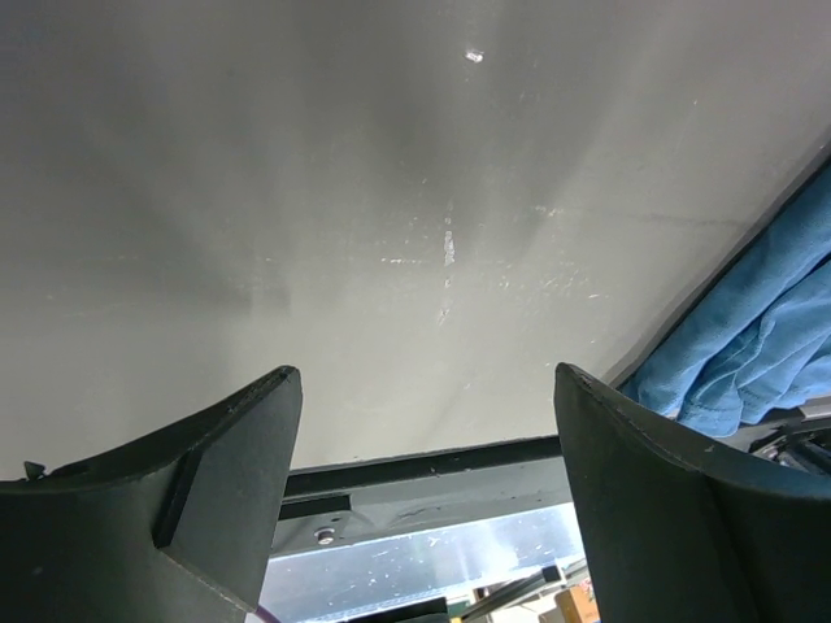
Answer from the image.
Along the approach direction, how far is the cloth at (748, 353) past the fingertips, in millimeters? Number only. 63
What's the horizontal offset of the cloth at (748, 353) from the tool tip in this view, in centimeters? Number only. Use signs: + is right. 15.8
